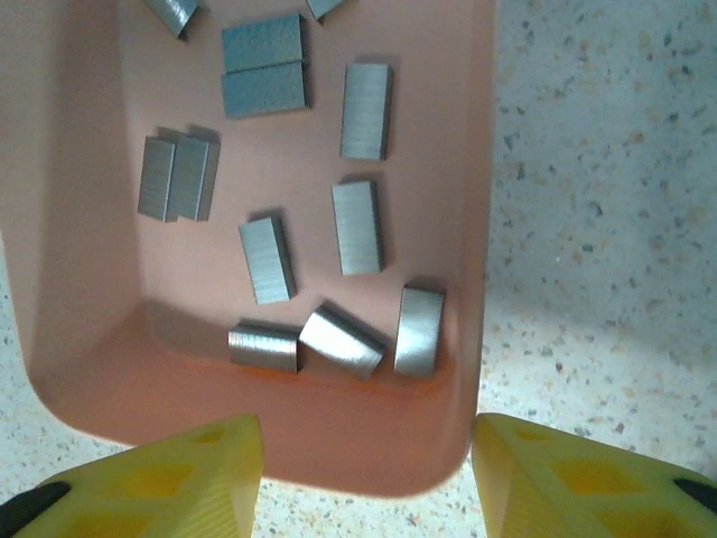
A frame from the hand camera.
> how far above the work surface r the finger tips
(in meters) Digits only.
0.049
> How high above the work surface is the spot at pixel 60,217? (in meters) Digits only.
0.028
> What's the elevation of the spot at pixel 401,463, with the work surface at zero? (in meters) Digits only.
0.031
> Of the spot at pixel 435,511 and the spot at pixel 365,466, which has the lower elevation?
spot at pixel 435,511
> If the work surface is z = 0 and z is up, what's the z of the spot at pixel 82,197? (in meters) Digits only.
0.020
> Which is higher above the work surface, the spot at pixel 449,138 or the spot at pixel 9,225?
spot at pixel 9,225
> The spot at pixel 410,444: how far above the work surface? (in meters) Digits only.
0.023
